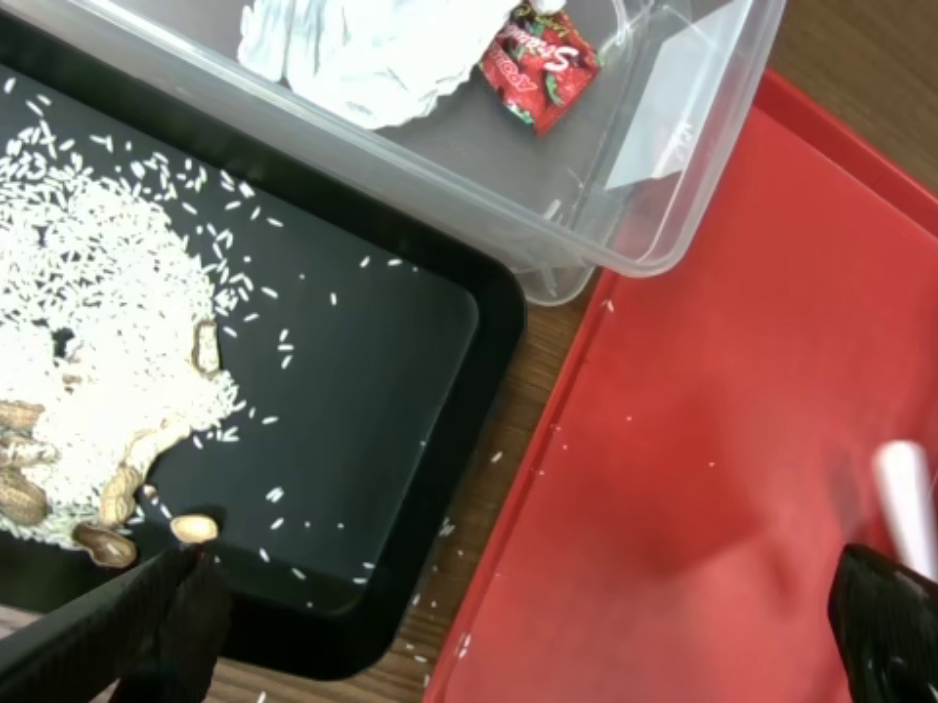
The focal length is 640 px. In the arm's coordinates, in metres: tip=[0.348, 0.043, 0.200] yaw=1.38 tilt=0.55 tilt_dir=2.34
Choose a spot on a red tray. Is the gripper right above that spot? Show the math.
Red tray: pixel (821, 342)
Where the gripper would land: (377, 419)
Gap right in the image ≈ 0.263 m
Gap up in the image ≈ 0.037 m
Image right, in the arm's axes = (cos(yaw), sin(yaw)) = (cos(1.38), sin(1.38)) = (0.190, 0.982)
Image up, in the arm's axes = (-sin(yaw), cos(yaw)) = (-0.982, 0.190)
Move = gap right × image right + gap up × image up = 0.263 × (0.190, 0.982) + 0.037 × (-0.982, 0.190) = (0.014, 0.265) m
Target = tip + move = (0.348, 0.043) + (0.014, 0.265) = (0.362, 0.308) m
Length of the move = √(0.014² + 0.265²) = 0.265 m
Lined up (within 0.02 m)? 0.265 ≥ 0.02, so no
